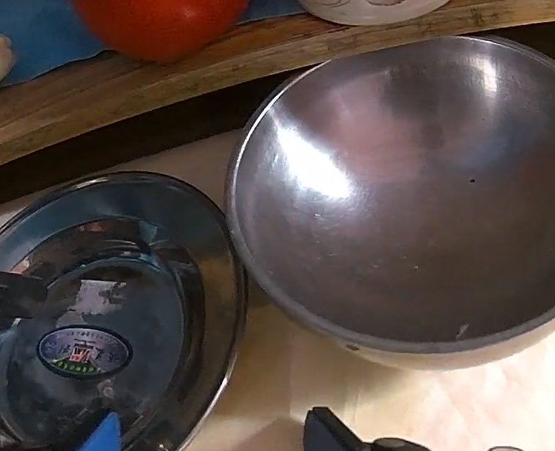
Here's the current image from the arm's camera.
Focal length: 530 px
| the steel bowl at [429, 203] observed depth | 17 cm |
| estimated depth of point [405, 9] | 16 cm |
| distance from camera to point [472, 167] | 17 cm |
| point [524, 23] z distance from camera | 17 cm |
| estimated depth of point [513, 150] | 16 cm |
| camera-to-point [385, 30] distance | 17 cm |
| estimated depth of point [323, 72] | 18 cm |
